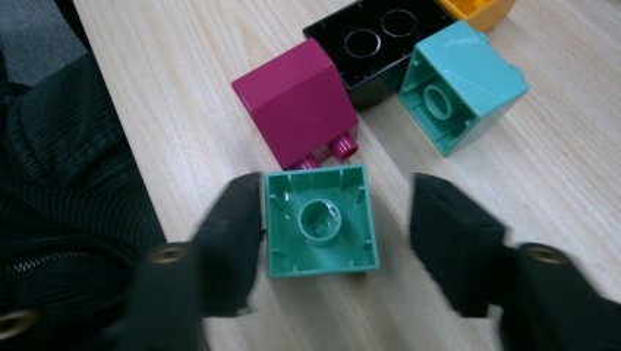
### Seen from the camera, which is farther off, the dark sleeve or the green brick at [322, 221]?
The dark sleeve.

### Quick one: depth of the teal brick at [460, 84] (cm)?
9.6 cm.

### Edge to edge, how wide is the magenta brick at [296, 103] (cm)?
3.0 cm.

### Find the distance between the magenta brick at [296, 103] and the camera. Give it in cm.
10.3 cm.

### Can you tell how far the black brick at [372, 44] is from the camera (cm)?
11.6 cm.

